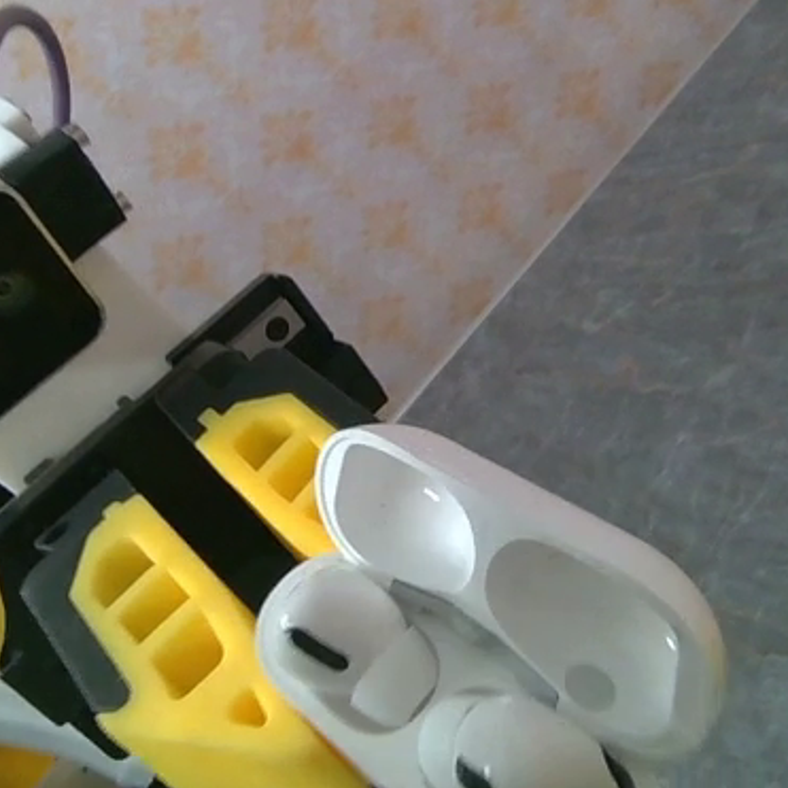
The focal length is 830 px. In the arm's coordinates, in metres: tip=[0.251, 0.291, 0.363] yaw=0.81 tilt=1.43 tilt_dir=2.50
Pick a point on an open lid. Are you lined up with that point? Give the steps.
Open lid: pixel (563, 591)
Spot straight below the gripper: (492, 639)
Offset right in the picture: about 0.011 m
Offset up in the picture: about 0.003 m
Picture right, in the arm's axes = (cos(yaw), sin(yaw)) = (cos(0.81), sin(0.81)) = (0.689, 0.724)
Picture up, in the arm's axes = (-sin(yaw), cos(yaw)) = (-0.724, 0.689)
Move = offset right * picture right + offset up * picture up = 0.011 * (0.689, 0.724) + 0.003 * (-0.724, 0.689) = (0.005, 0.010) m
Goal = tip + move = (0.251, 0.291) + (0.005, 0.010) = (0.256, 0.301) m
Distance to move = sqrt(0.005^2 + 0.010^2) = 0.011 m
Lined up (within 0.02 m)? 0.011 < 0.02, so yes
